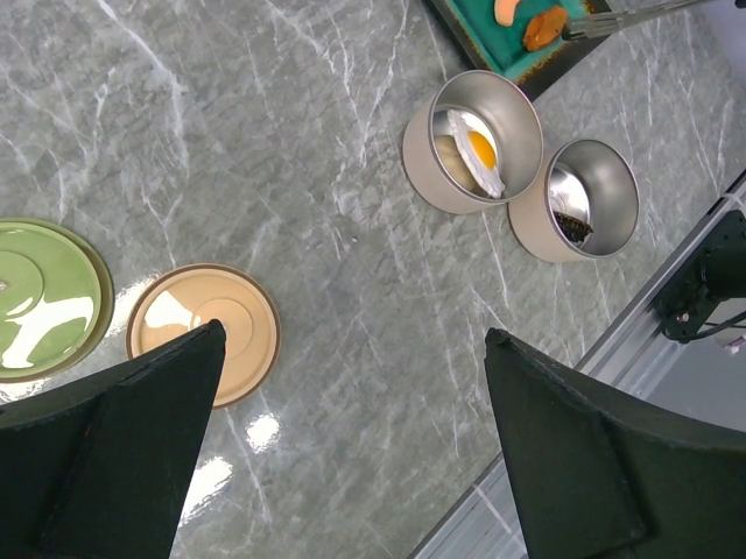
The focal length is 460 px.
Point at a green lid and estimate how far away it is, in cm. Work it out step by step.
Pixel: (50, 285)
Endpoints: (50, 228), (50, 368)
Size in pixels = 368 − 228 = 140 px
Physical size ≈ 9.8 cm
Distance = focal length × physical size ÷ size in pixels = 460 × 9.8 ÷ 140 = 32.2 cm
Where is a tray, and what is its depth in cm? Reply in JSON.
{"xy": [493, 46], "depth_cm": 46.1}
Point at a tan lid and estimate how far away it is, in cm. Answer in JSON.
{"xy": [198, 294], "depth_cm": 35.2}
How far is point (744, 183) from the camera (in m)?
0.61
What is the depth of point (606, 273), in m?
0.51
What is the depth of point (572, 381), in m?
0.10
